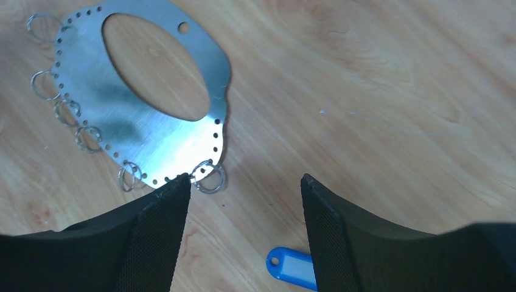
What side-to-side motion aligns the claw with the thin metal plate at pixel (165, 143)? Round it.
6 cm to the left
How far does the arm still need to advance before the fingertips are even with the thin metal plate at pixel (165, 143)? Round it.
5 cm
